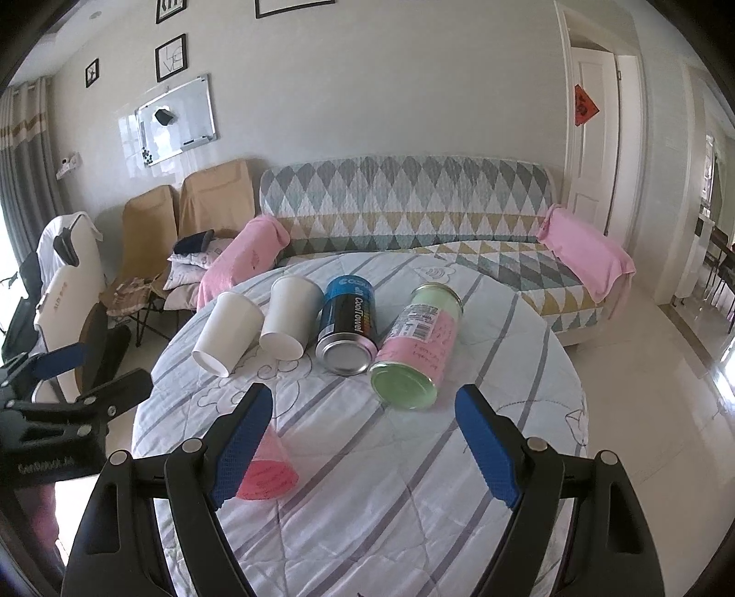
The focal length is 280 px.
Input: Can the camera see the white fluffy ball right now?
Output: no
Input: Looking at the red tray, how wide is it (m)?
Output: not in view
Input: What depth would a depth sensor at the camera report for the blue can (m)?
Output: 0.278 m
